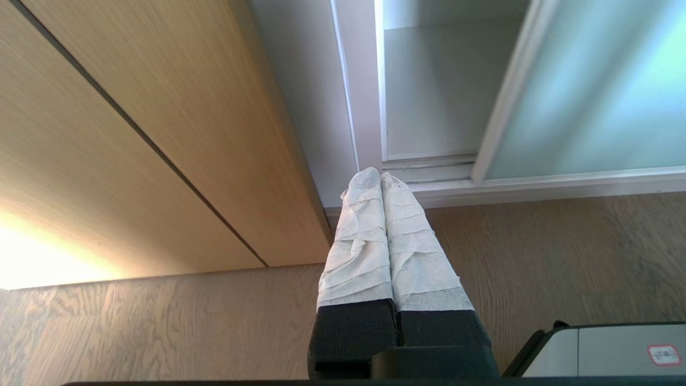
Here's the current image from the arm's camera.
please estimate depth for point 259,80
It's roughly 32 centimetres from the lens.
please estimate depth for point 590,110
It's roughly 58 centimetres from the lens.
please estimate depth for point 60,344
It's roughly 77 centimetres from the lens.
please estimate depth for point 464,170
It's roughly 80 centimetres from the lens.
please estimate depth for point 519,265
It's roughly 75 centimetres from the lens.
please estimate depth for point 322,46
It's roughly 43 centimetres from the lens.
